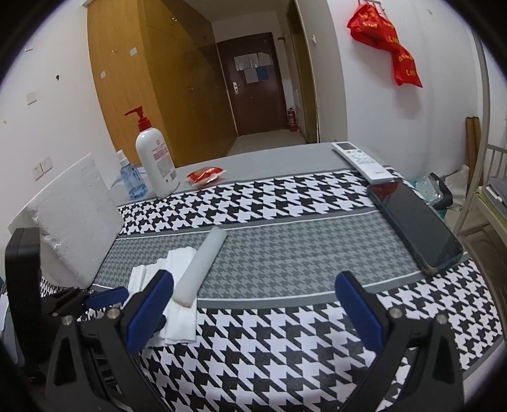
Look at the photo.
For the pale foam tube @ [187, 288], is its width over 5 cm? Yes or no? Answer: no
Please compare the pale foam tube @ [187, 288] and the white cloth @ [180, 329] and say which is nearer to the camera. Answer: the white cloth
